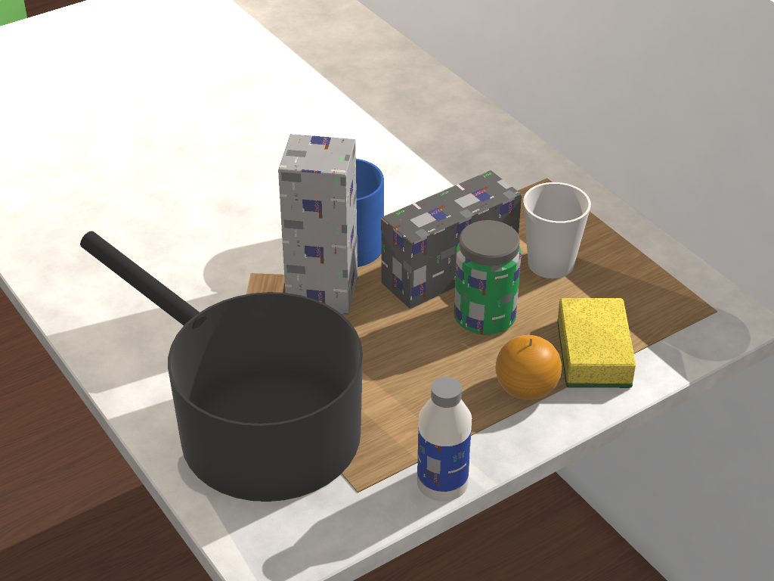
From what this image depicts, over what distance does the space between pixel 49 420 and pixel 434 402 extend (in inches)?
56.42

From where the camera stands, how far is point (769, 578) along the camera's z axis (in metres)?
2.121

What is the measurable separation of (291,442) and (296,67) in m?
0.845

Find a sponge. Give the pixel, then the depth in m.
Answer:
(595, 343), 1.588 m

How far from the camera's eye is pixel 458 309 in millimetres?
1645

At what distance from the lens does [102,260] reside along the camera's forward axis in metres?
1.550

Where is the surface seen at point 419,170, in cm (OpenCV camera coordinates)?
(4.3, -16.1, 190.2)

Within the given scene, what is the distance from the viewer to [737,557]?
2171 millimetres

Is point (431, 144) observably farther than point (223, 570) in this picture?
Yes

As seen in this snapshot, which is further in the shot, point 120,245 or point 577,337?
point 120,245

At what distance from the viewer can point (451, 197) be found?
5.527 ft

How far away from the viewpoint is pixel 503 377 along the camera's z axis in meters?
1.544

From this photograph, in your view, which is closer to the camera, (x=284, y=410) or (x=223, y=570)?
(x=223, y=570)

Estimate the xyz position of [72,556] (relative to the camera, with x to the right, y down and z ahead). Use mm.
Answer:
(-533, 451, 2403)

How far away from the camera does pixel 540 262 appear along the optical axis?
1717 millimetres

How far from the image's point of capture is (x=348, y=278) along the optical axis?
1643 mm

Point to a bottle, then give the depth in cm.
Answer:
[444,442], 140.4 cm

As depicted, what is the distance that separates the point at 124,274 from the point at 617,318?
0.556 metres

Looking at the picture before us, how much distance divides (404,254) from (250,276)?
0.634 ft
